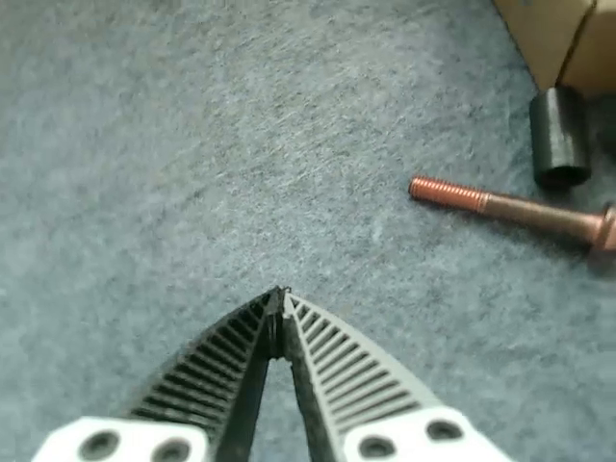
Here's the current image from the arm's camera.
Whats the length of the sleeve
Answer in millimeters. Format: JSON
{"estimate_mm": 38}
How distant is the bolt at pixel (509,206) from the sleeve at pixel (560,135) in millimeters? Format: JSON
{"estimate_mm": 31}
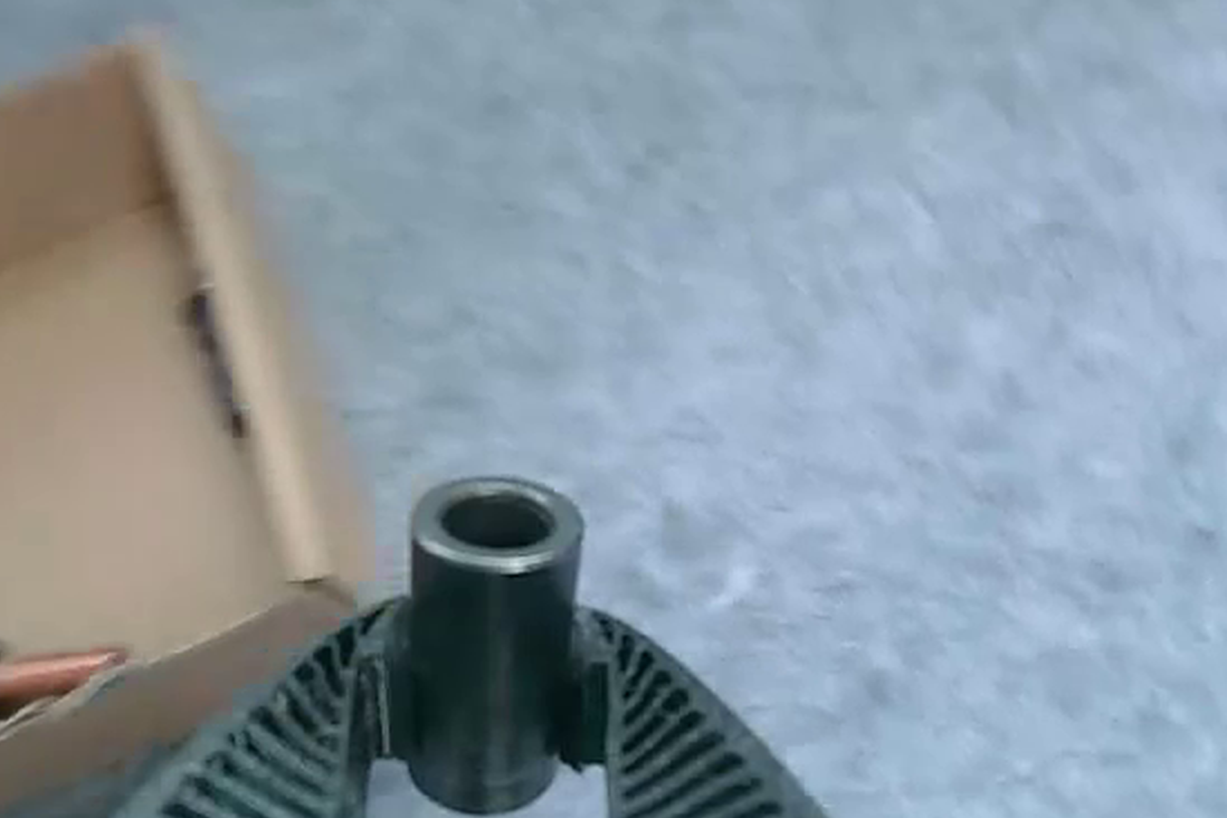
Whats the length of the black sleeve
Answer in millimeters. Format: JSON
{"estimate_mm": 38}
